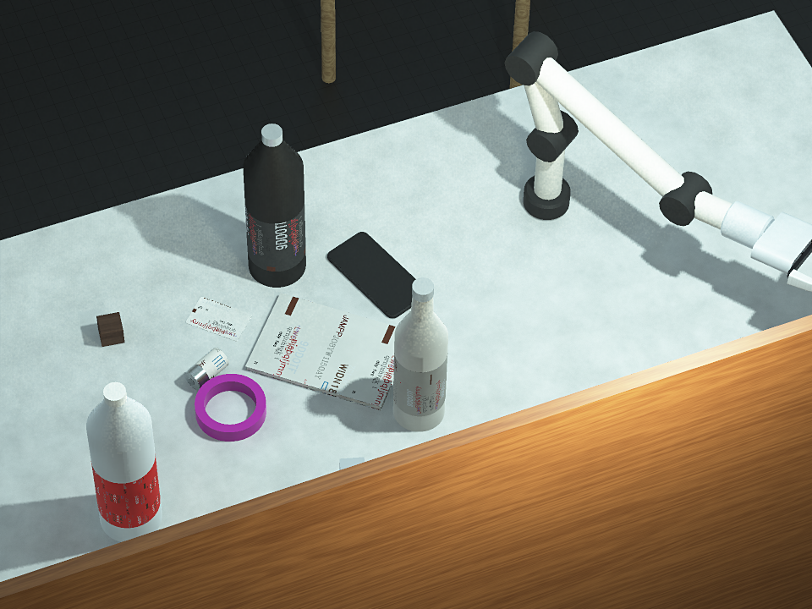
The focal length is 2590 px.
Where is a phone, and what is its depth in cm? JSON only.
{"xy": [374, 273], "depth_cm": 393.2}
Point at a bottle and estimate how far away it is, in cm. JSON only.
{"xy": [420, 363], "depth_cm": 363.2}
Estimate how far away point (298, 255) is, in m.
3.886
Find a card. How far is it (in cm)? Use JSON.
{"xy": [218, 319], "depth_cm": 388.5}
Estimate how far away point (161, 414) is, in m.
3.781
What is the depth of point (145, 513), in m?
3.604
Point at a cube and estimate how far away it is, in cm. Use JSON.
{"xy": [110, 329], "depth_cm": 382.9}
